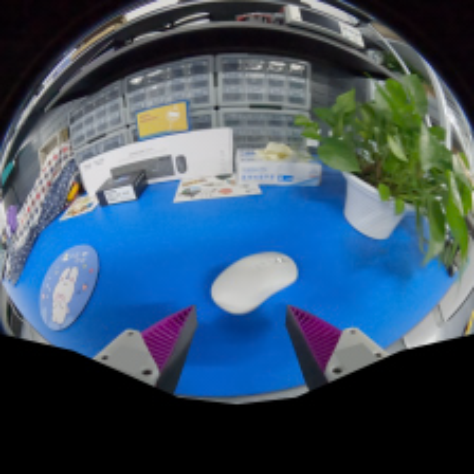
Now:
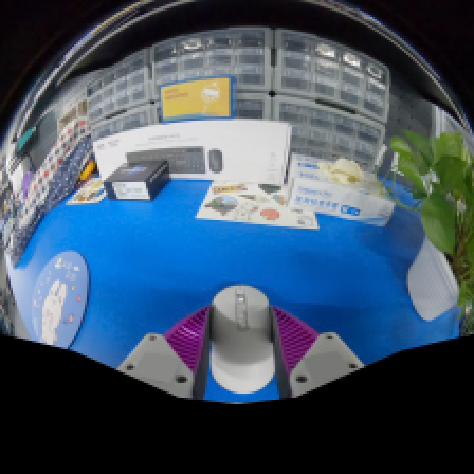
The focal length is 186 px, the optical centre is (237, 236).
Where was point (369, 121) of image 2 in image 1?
[294, 112]
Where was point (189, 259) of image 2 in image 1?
[174, 224]
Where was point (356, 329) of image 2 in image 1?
[301, 243]
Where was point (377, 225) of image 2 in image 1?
[312, 185]
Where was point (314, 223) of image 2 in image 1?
[258, 190]
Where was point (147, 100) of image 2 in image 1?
[123, 125]
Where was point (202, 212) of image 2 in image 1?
[176, 199]
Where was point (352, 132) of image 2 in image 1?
[281, 123]
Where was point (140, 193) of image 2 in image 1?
[128, 195]
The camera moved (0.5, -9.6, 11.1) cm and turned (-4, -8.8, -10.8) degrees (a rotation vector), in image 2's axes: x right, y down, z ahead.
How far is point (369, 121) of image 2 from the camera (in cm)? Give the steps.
Same point in image 1: (294, 112)
Lens distortion: too large to triangulate
Depth ≈ 27.1 cm
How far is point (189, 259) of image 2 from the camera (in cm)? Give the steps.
Same point in image 1: (174, 224)
Lens distortion: small
Corrected for the turn = (174, 224) rotated by (4, 8.8, 10.8) degrees = (208, 203)
Disparity in y = 203 - 259 = -56 px
Pixels from centre = 203 - 236 = -33 px
Depth = (focal length × move down - pixels from centre × move ahead) / disparity = (186 × (-9.6) - (-33) × 11.1) / (-56) = (-1785.6 - (-366.3)) / (-56) = -1419.3 / (-56) = 25.3 cm
